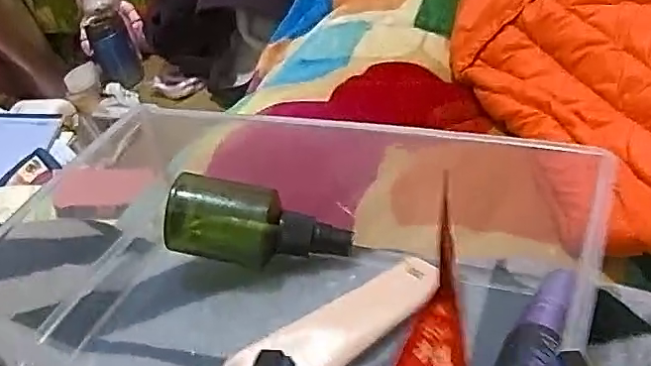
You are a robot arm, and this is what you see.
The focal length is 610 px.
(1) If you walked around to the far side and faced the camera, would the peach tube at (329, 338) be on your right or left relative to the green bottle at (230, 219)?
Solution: left
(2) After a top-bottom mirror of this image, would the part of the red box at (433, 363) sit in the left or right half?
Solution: right
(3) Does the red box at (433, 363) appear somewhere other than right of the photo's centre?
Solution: no
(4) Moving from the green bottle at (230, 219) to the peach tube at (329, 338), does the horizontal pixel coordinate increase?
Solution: yes
